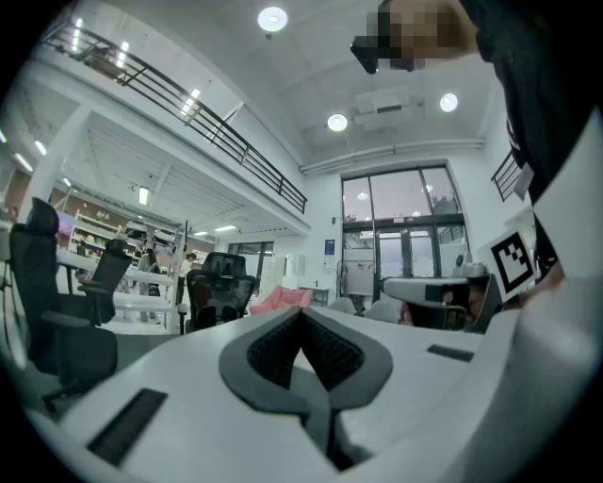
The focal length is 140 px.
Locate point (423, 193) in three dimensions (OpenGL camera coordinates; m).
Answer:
(3.572, 1.345, -3.266)

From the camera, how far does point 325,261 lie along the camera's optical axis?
3920 millimetres

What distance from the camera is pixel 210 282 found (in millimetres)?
859

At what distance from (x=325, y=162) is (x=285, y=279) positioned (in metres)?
3.792

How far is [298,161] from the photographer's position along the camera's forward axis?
4467 millimetres

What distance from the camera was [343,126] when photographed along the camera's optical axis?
3057mm

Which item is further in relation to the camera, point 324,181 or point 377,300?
point 324,181

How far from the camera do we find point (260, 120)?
3.053 m

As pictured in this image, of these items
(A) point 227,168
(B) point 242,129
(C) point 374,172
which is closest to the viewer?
(A) point 227,168

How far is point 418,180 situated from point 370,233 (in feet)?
7.582

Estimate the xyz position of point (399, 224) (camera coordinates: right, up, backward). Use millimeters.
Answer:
(2703, 443, -3435)

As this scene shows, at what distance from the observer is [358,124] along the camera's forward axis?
10.175ft

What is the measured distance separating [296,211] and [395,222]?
274.7 cm

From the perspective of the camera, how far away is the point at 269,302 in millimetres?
1918

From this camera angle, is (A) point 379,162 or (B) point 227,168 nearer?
(B) point 227,168

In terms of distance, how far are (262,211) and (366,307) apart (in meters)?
3.550

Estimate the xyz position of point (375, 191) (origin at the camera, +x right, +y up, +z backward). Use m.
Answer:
(2.337, 1.528, -3.998)

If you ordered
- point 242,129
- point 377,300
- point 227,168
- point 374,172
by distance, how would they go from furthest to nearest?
point 374,172, point 377,300, point 242,129, point 227,168

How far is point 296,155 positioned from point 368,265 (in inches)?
157.46

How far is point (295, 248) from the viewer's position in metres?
4.489

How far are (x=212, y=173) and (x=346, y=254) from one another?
12.064ft

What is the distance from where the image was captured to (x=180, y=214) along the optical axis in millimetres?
3718

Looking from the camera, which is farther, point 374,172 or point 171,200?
point 374,172
